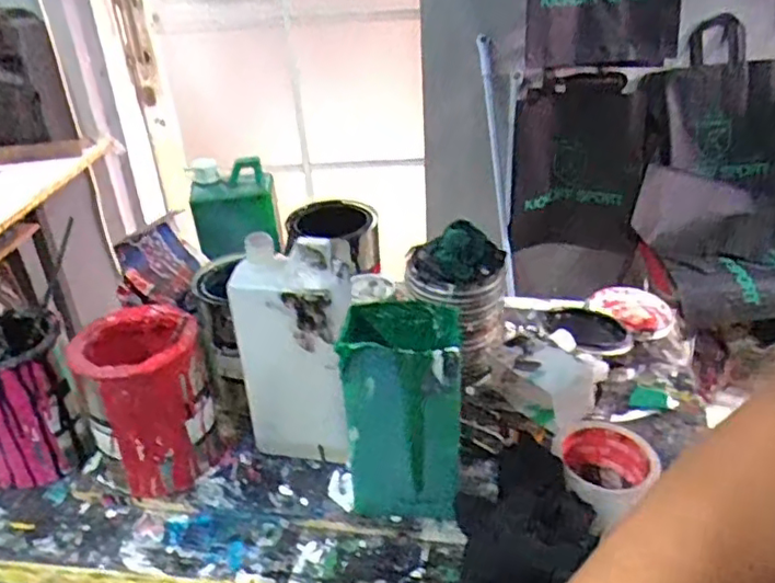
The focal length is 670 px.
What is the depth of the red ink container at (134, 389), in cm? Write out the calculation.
Endpoints: (120, 308), (182, 492)
Actual span: about 18.3 cm
Apparent span = sqrt((182 - 120)^2 + (492 - 308)^2) = 194 px
Depth = focal length * actual span / apparent span = 670 * 18.3 / 194 = 63.2 cm
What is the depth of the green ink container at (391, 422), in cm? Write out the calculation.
Endpoints: (395, 299), (395, 515)
Actual span: about 18.2 cm
Apparent span = 515 - 299 = 216 px
Depth = focal length * actual span / apparent span = 670 * 18.2 / 216 = 56.5 cm
